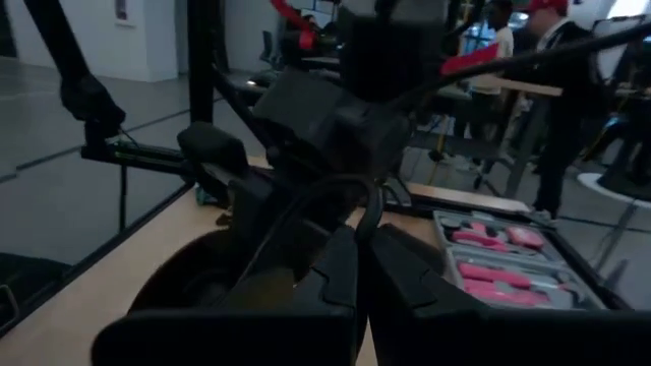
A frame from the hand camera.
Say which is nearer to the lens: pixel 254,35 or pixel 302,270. pixel 302,270
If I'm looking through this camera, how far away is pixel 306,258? around 0.6 feet
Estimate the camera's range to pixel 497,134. around 9.8 feet
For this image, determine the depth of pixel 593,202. around 10.2 feet
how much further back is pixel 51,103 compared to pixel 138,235 around 10.1 feet
